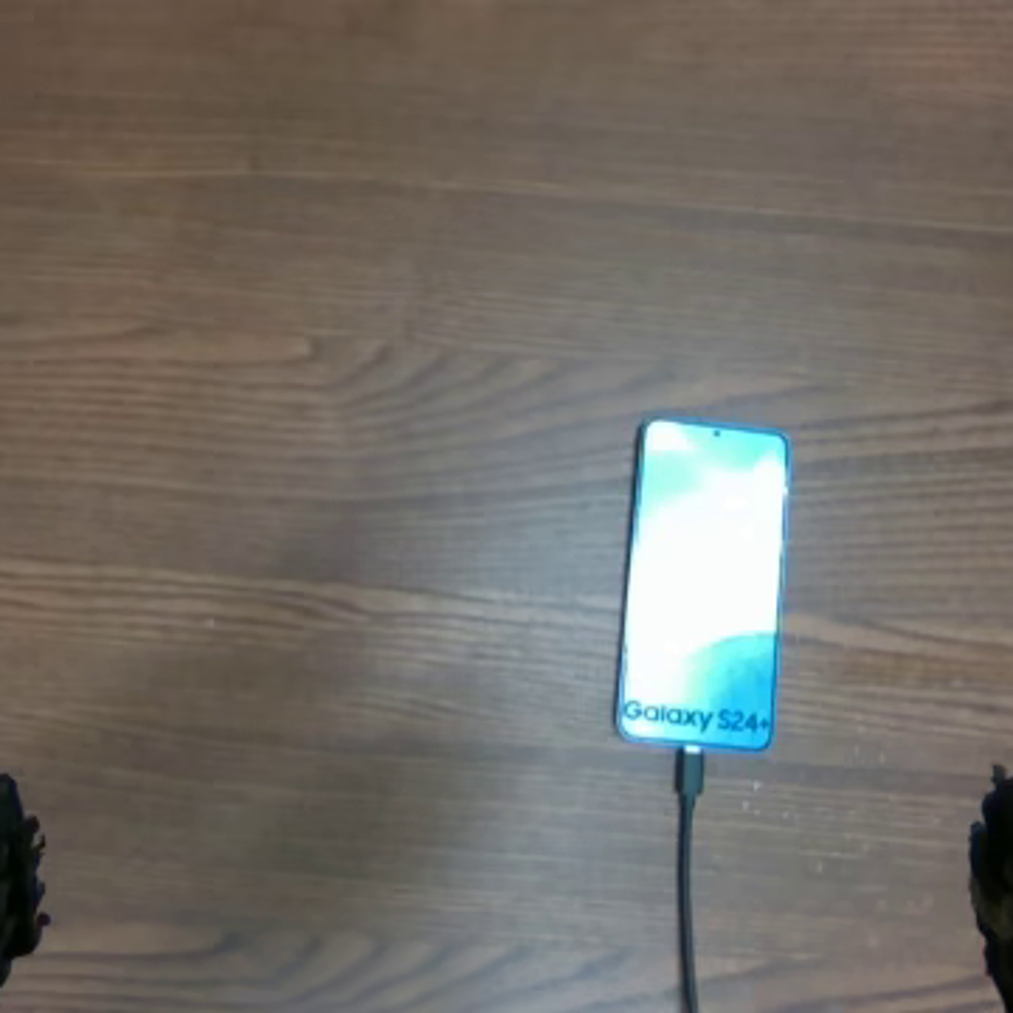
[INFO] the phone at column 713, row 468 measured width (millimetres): 74
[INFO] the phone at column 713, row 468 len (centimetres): 15.6
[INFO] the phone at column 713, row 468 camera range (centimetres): 45.3
